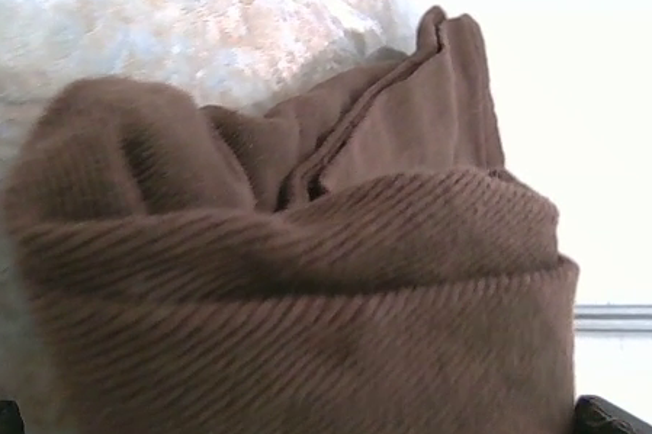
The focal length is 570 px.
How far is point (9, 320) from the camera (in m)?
0.099
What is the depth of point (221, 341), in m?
0.076
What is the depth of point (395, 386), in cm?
8.0
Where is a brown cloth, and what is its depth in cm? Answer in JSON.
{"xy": [302, 306], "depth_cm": 7.8}
